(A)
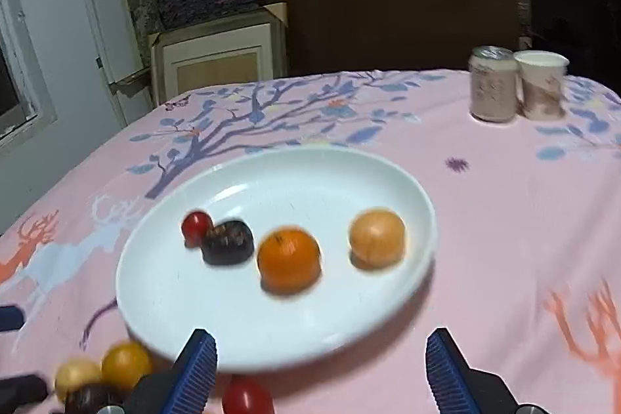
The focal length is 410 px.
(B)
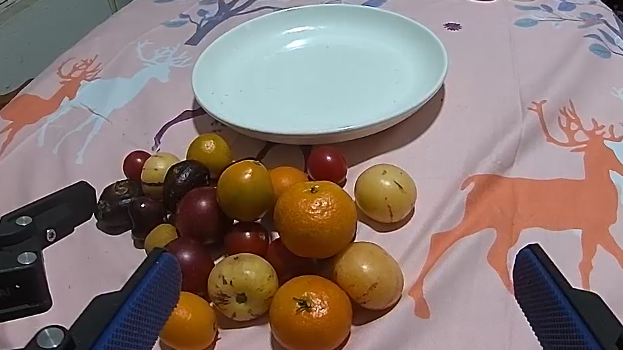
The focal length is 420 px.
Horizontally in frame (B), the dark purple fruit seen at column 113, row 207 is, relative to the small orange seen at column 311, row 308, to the left.
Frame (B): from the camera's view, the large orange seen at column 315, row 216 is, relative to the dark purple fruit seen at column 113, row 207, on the right.
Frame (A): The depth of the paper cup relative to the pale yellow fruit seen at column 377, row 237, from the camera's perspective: farther.
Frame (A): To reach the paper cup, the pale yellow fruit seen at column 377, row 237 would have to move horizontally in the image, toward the right.
